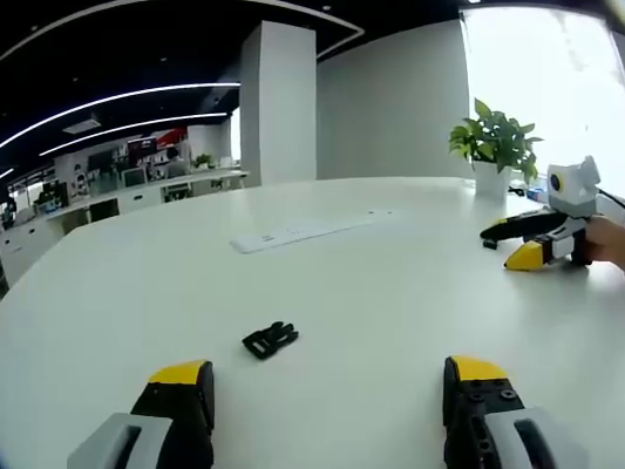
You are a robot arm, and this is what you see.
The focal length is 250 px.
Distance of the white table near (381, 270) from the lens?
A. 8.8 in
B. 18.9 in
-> A
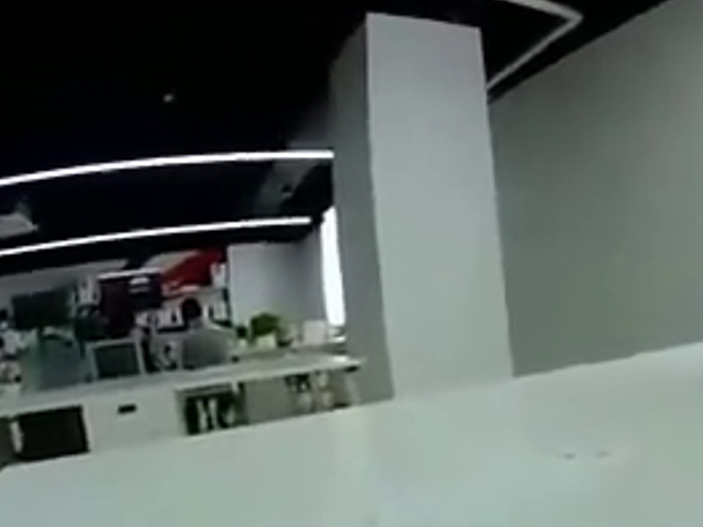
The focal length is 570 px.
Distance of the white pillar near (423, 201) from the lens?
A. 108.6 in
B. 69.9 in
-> A
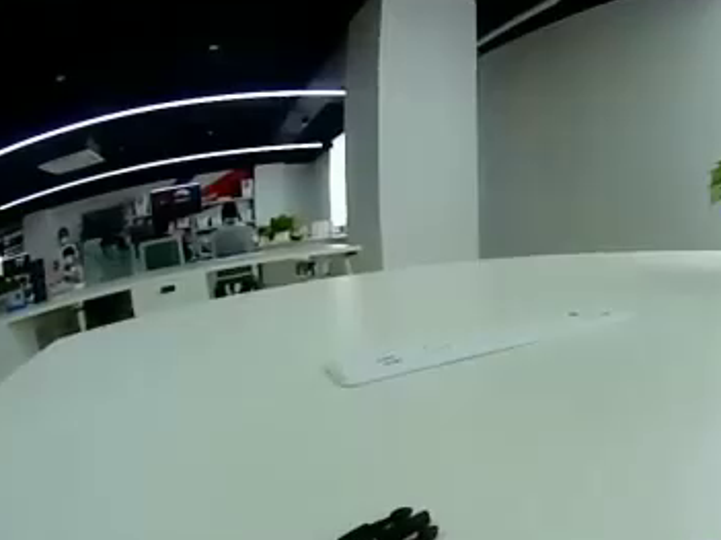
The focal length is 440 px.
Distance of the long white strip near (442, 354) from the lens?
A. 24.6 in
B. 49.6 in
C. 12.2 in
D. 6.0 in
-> C
